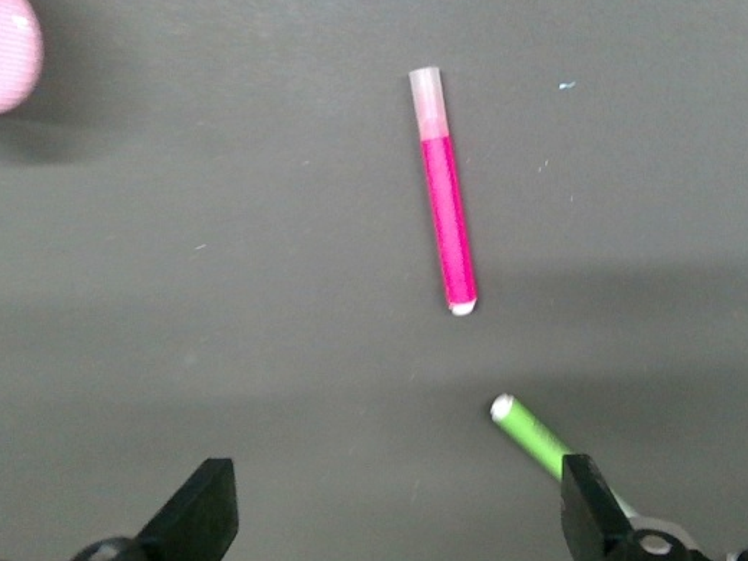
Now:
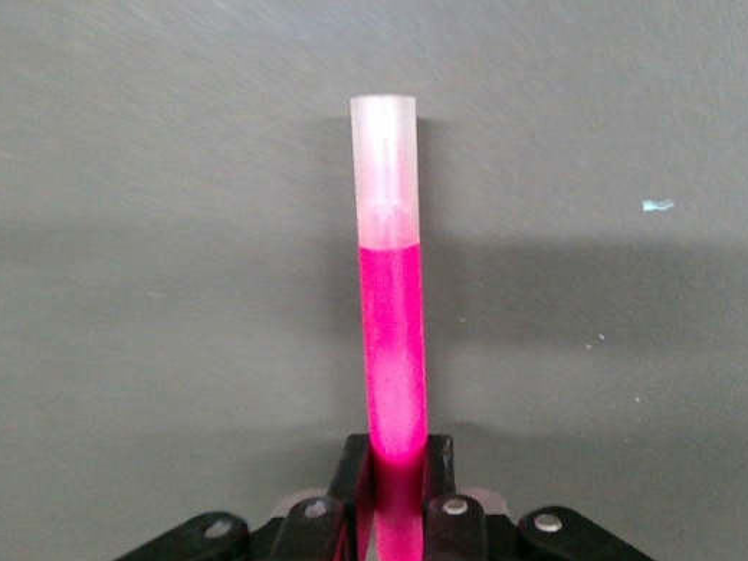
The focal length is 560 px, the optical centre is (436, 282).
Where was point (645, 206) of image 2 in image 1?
[560, 86]
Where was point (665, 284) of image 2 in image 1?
[577, 129]
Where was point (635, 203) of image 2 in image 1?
[555, 86]
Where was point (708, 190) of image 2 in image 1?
[594, 73]
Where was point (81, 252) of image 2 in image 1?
[265, 143]
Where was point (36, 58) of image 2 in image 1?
[241, 42]
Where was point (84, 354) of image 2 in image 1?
[268, 201]
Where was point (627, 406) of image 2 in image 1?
[566, 203]
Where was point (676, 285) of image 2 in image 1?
[584, 129]
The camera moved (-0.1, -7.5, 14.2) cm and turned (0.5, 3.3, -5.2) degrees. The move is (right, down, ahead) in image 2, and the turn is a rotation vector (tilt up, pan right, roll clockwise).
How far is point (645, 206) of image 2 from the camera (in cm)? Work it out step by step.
Match in image 1: (560, 86)
Lens distortion: small
Without the rotation = (560, 86) rotated by (-0.5, -3.3, 5.2) degrees = (543, 104)
Shift in x = 543 - 645 = -102 px
Pixels from centre = 543 - 436 = 107 px
Depth = (focal length · move right - pixels from centre · move ahead) / shift = (560 · (-0.1) - 107 · 14.2) / (-102) = (-56 - 1519.4) / (-102) = -1575.4 / (-102) = 15.4 cm
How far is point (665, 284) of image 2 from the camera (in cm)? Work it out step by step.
Match in image 1: (577, 129)
Lens distortion: small
Without the rotation = (577, 129) rotated by (-0.5, -3.3, 5.2) degrees = (556, 148)
Shift in y = 148 - 284 = -136 px
Pixels from centre = 148 - 282 = -134 px
Depth = (focal length · move down - pixels from centre · move ahead) / shift = (560 · (-7.5) - (-134) · 14.2) / (-136) = (-4200 - (-1902.8)) / (-136) = -2297.2 / (-136) = 16.9 cm
